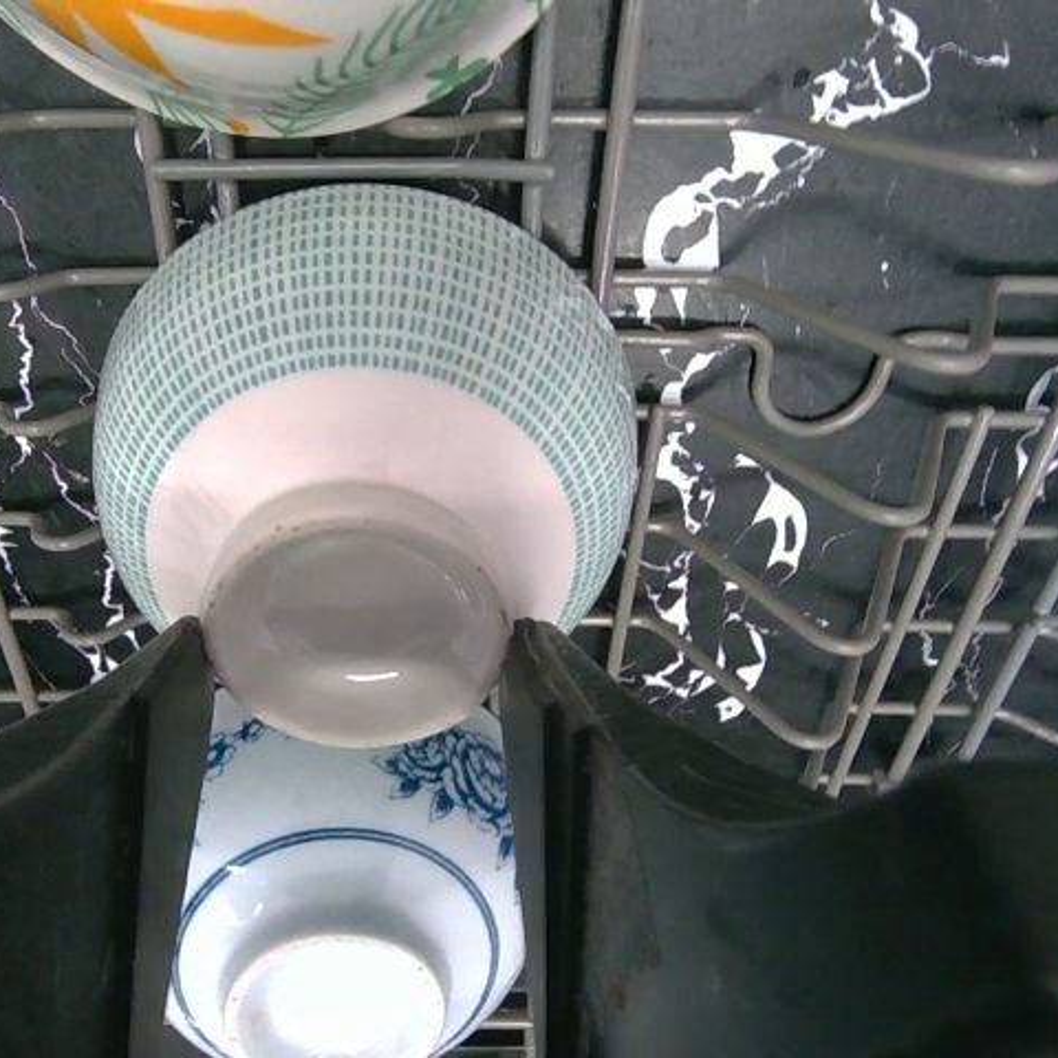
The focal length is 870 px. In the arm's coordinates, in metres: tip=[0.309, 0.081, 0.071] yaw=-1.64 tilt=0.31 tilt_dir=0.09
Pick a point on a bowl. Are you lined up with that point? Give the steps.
Bowl: at (349, 920)
Going straight down, the gripper lands at: (364, 634)
Gap right in the picture ≈ -0.004 m
Gap up in the picture ≈ -0.063 m
Picture right, in the arm's axes = (cos(yaw), sin(yaw)) = (cos(-1.64), sin(-1.64)) = (-0.069, -0.998)
Picture up, in the arm's axes = (-sin(yaw), cos(yaw)) = (0.998, -0.069)
Move = gap right * picture right + gap up * picture up = -0.004 * (-0.069, -0.998) + (-0.063) * (0.998, -0.069) = (-0.063, 0.008) m
Goal = tip + move = (0.309, 0.081) + (-0.063, 0.008) = (0.246, 0.089) m
Distance to move = sqrt((-0.063)^2 + 0.008^2) = 0.064 m
Lined up (within 0.02 m)? 0.064 >= 0.02, so no
